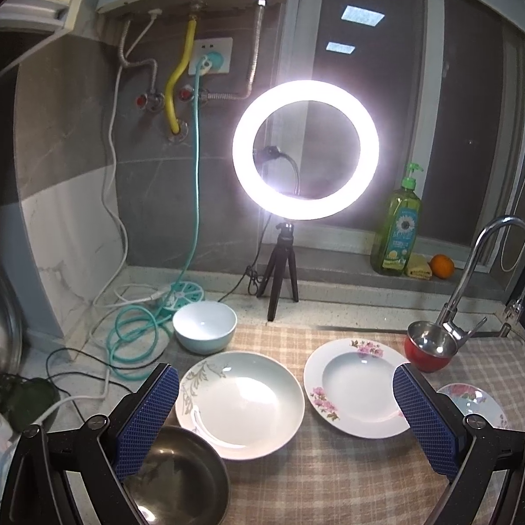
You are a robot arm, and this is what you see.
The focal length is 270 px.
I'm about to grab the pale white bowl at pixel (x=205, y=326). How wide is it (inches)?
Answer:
4.2 inches
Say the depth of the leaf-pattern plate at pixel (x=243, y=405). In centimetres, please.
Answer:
36.3 centimetres
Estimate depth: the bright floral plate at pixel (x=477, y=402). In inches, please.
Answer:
14.1 inches
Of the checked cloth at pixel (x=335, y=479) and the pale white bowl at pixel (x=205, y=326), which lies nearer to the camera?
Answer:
the checked cloth
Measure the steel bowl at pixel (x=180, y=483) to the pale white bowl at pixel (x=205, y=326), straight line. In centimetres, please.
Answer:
28.3 centimetres
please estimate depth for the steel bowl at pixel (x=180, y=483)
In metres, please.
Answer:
0.220 metres
